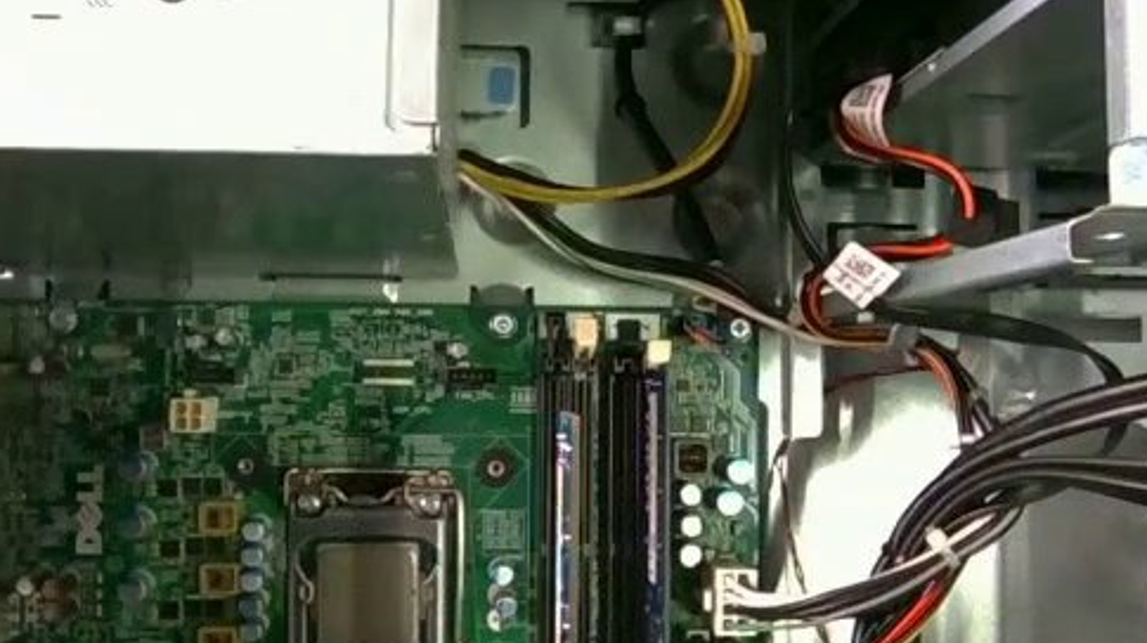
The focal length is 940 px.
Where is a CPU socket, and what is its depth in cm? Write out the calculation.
Position in the image: (372, 533)
Endpoints: (294, 588), (445, 588)
Size in the image = 445 - 294 = 151 px
Physical size ≈ 4.4 cm
Depth = focal length * physical size / size in the image = 940 * 4.4 / 151 = 27.4 cm
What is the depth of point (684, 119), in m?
0.301
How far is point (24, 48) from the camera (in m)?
0.142
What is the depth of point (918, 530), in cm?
24.3
